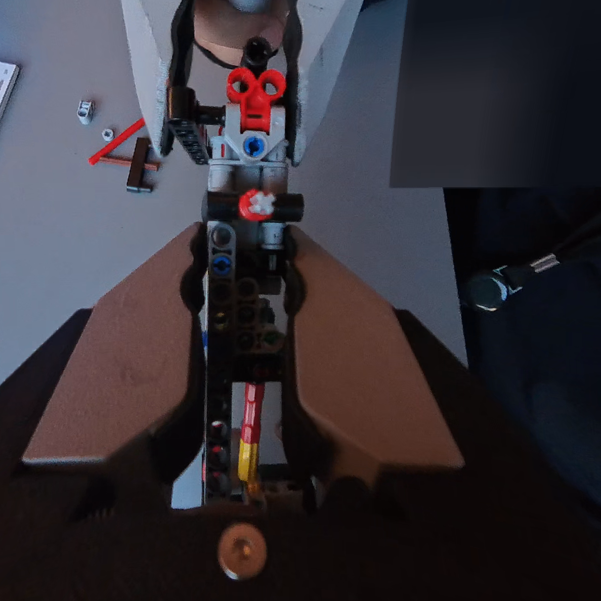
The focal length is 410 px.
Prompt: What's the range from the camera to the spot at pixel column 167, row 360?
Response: 7.9 cm

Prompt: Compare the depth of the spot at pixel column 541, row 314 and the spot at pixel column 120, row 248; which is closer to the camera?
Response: the spot at pixel column 120, row 248

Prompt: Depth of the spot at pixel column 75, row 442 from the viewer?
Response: 6.4 cm

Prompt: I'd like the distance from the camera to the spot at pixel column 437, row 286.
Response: 28.7 cm

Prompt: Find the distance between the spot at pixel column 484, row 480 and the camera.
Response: 6.8 cm

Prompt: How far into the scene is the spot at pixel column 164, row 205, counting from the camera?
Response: 25.8 cm

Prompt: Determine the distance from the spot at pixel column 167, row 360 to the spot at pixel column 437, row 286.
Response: 23.8 cm

